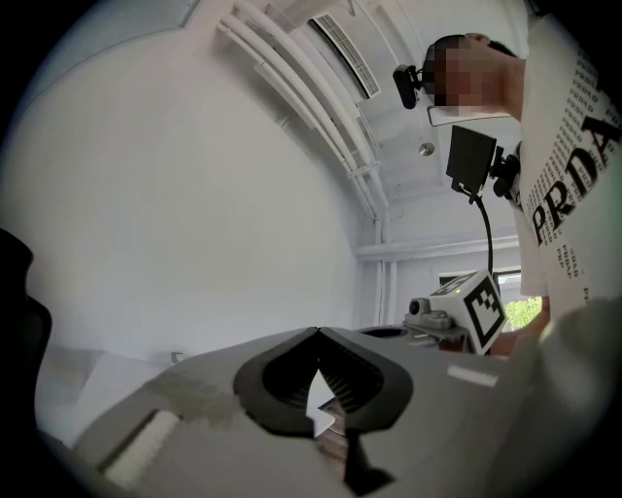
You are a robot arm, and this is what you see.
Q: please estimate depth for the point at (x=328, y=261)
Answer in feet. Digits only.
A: 5.3
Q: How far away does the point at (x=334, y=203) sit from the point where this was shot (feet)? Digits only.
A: 6.1
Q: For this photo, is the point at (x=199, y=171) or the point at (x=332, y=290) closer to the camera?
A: point at (x=199, y=171)
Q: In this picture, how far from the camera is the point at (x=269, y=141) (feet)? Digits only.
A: 3.6
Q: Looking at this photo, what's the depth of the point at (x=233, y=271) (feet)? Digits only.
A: 2.7
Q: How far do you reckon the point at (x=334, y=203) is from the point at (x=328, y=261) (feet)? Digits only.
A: 2.5
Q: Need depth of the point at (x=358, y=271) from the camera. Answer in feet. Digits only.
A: 7.2
